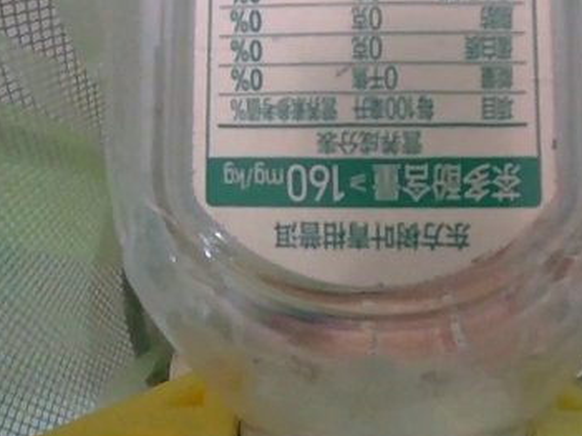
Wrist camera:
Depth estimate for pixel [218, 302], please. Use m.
0.069 m
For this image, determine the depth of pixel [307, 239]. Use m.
0.066 m
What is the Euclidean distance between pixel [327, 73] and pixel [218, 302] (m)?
0.026 m
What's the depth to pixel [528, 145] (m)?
0.063 m
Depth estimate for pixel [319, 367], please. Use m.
0.068 m
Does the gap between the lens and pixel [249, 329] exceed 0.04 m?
Yes
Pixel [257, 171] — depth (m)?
0.067 m
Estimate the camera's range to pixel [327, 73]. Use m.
0.065 m
